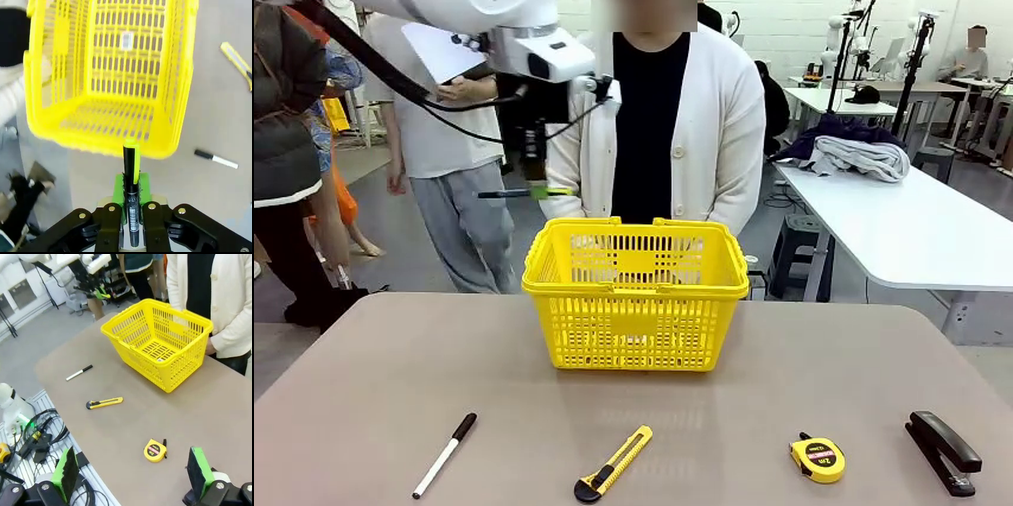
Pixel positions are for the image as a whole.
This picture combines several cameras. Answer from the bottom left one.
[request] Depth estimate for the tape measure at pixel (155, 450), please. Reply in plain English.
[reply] The tape measure at pixel (155, 450) appears at a camera distance of 567 mm.
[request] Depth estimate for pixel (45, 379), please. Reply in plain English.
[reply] Pixel (45, 379) appears at a camera distance of 971 mm.
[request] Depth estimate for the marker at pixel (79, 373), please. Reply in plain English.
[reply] The marker at pixel (79, 373) appears at a camera distance of 916 mm.
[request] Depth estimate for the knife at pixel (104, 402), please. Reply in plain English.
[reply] The knife at pixel (104, 402) appears at a camera distance of 756 mm.
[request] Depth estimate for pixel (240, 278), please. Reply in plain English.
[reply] Pixel (240, 278) appears at a camera distance of 545 mm.
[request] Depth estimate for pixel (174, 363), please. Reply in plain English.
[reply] Pixel (174, 363) appears at a camera distance of 597 mm.
